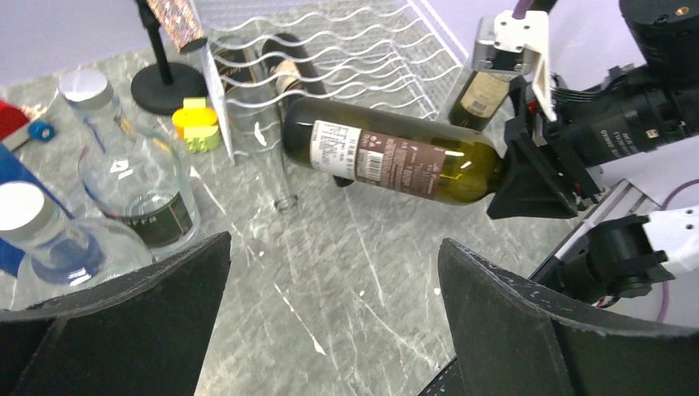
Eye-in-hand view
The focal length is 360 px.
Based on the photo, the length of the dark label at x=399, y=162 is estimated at 3 inches.
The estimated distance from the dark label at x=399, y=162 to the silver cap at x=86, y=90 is 10 inches.
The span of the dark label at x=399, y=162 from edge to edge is 2 inches.
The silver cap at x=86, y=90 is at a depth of 10 inches.
